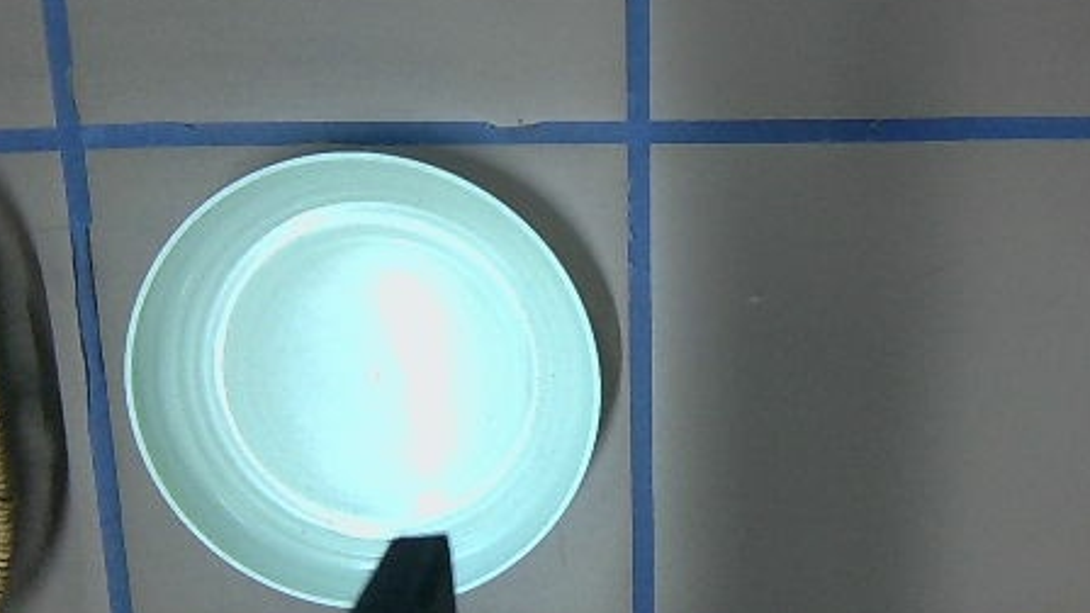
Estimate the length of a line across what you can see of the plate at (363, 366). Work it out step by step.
True span ≈ 19.8 cm
Edge pixels: (131, 404), (594, 346)
Span in the image = √((594 - 131)² + (404 - 346)²) = 467 px
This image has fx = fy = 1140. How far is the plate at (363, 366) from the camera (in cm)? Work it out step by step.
Distance from the camera = focal length × true span / span in the image = 1140 × 19.8 / 467 = 48.3 cm
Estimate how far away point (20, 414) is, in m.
0.503
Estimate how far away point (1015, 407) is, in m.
0.514
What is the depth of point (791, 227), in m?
0.494
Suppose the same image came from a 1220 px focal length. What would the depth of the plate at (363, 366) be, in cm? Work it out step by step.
Distance from the camera = focal length × true span / span in the image = 1220 × 19.8 / 467 = 51.7 cm
